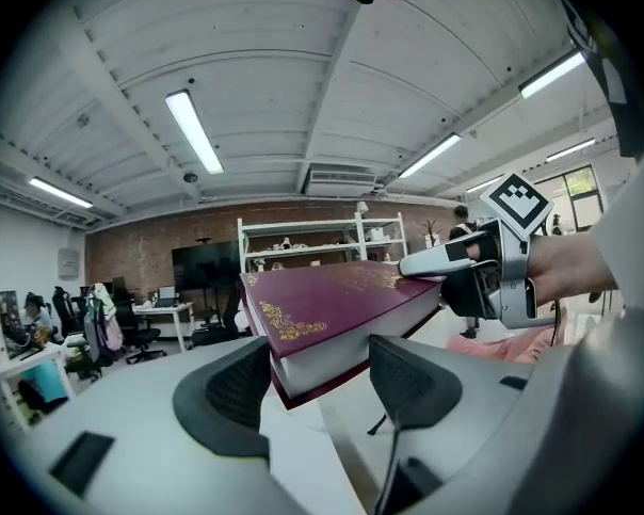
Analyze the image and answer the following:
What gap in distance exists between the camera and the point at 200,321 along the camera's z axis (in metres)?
2.396

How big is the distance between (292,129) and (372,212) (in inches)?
99.67

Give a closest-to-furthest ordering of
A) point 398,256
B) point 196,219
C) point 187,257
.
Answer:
1. point 187,257
2. point 196,219
3. point 398,256

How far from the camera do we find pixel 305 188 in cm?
304.2

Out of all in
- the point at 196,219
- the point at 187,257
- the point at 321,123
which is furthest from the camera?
the point at 196,219

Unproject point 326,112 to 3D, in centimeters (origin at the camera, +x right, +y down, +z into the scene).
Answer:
(5.6, -152.7, 133.8)

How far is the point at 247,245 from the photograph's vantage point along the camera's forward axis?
273.5cm

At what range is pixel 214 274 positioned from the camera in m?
2.277

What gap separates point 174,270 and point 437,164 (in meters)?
5.370

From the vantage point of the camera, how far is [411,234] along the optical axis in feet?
12.793

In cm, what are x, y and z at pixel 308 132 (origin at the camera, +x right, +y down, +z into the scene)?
(-17.0, -164.3, 178.4)

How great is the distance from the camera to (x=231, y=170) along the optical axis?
2264mm

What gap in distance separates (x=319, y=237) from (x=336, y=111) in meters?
2.176

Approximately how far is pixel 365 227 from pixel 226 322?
10.010 ft

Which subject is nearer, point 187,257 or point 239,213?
point 187,257

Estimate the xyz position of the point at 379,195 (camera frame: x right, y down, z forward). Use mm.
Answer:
(1333, -1442, 3488)

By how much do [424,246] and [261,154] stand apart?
375.7 cm

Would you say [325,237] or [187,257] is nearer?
[187,257]

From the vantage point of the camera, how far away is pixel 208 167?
5.193 feet

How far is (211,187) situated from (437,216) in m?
5.991

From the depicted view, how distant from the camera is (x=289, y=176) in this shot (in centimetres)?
281.0

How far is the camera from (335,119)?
1.651 m

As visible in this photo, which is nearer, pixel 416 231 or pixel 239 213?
pixel 239 213
